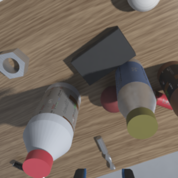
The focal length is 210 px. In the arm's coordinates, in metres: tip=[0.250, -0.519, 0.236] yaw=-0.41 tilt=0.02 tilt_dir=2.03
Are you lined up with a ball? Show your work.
Ball: pixel (109, 99)
Where the gripper would land: (105, 68)
Offset right in the image ≈ 0.006 m
Offset up in the image ≈ -0.042 m
Image right, in the arm's axes = (cos(yaw), sin(yaw)) = (cos(-0.41), sin(-0.41)) = (0.917, -0.399)
Image up, in the arm's axes = (-sin(yaw), cos(yaw)) = (0.399, 0.917)
Move = offset right × image right + offset up × image up = 0.006 × (0.917, -0.399) + (-0.042) × (0.399, 0.917) = (-0.011, -0.041) m
Goal = tip + move = (0.250, -0.519) + (-0.011, -0.041) = (0.239, -0.560) m
Length of the move = √((-0.011)² + (-0.041)²) = 0.042 m
Lined up (within 0.02 m)? 0.042 ≥ 0.02, so no
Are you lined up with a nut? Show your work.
Nut: pixel (8, 68)
Where the gripper would land: (105, 68)
Offset right in the image ≈ -0.150 m
Offset up in the image ≈ -0.004 m
Image right, in the arm's axes = (cos(yaw), sin(yaw)) = (cos(-0.41), sin(-0.41)) = (0.917, -0.399)
Image up, in the arm's axes = (-sin(yaw), cos(yaw)) = (0.399, 0.917)
Move = offset right × image right + offset up × image up = -0.150 × (0.917, -0.399) + (-0.004) × (0.399, 0.917) = (-0.139, 0.056) m
Goal = tip + move = (0.250, -0.519) + (-0.139, 0.056) = (0.111, -0.463) m
Length of the move = √((-0.139)² + 0.056²) = 0.150 m
Lined up (within 0.02 m)? 0.150 ≥ 0.02, so no
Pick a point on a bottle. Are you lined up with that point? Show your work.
Bottle: pixel (136, 99)
Where the gripper would land: (105, 68)
Offset right in the image ≈ 0.033 m
Offset up in the image ≈ 0.002 m
Image right, in the arm's axes = (cos(yaw), sin(yaw)) = (cos(-0.41), sin(-0.41)) = (0.917, -0.399)
Image up, in the arm's axes = (-sin(yaw), cos(yaw)) = (0.399, 0.917)
Move = offset right × image right + offset up × image up = 0.033 × (0.917, -0.399) + 0.002 × (0.399, 0.917) = (0.031, -0.011) m
Goal = tip + move = (0.250, -0.519) + (0.031, -0.011) = (0.281, -0.530) m
Length of the move = √(0.031² + (-0.011)²) = 0.033 m
Lined up (within 0.02 m)? 0.033 ≥ 0.02, so no
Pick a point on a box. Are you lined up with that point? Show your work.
Box: pixel (103, 56)
Where the gripper would land: (105, 68)
Offset right in the image ≈ -0.003 m
Offset up in the image ≈ 0.019 m
Image right, in the arm's axes = (cos(yaw), sin(yaw)) = (cos(-0.41), sin(-0.41)) = (0.917, -0.399)
Image up, in the arm's axes = (-sin(yaw), cos(yaw)) = (0.399, 0.917)
Move = offset right × image right + offset up × image up = -0.003 × (0.917, -0.399) + 0.019 × (0.399, 0.917) = (0.005, 0.019) m
Goal = tip + move = (0.250, -0.519) + (0.005, 0.019) = (0.255, -0.500) m
Length of the move = √(0.005² + 0.019²) = 0.01965 m
Lined up (within 0.02 m)? 0.01965 < 0.02, so yes
